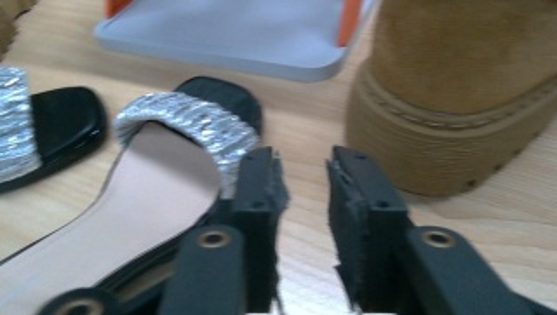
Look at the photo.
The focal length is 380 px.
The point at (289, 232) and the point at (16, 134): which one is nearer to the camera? The point at (289, 232).
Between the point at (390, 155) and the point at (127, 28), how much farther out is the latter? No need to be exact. Around 16cm.
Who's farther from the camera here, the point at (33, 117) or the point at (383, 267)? The point at (33, 117).
